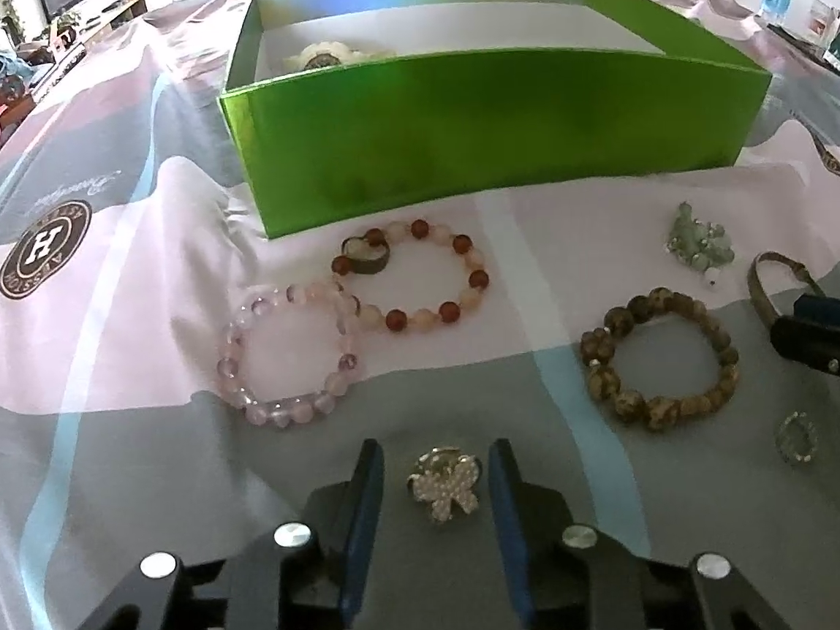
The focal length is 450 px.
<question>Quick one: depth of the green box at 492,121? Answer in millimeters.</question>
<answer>168 mm.</answer>
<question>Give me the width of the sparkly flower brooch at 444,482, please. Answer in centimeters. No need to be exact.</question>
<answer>2 cm.</answer>
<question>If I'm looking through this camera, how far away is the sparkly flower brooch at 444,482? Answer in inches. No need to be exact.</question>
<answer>5 in.</answer>
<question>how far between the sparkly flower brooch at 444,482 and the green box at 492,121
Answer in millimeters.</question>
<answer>138 mm.</answer>
